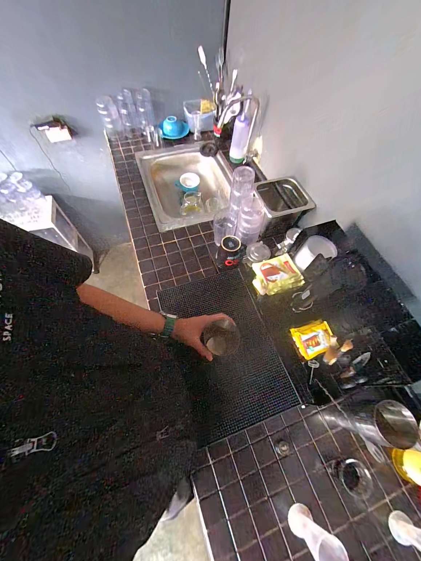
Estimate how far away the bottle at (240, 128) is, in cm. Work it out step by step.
Edge pixels: (249, 92), (237, 164)
Actual span: about 30.9 cm
Apparent span = sqrt((249 - 237)^2 + (164 - 92)^2) = 73 px
Focal length: about 220 px
Depth = focal length * actual span / apparent span = 220 * 30.9 / 73 = 93.1 cm
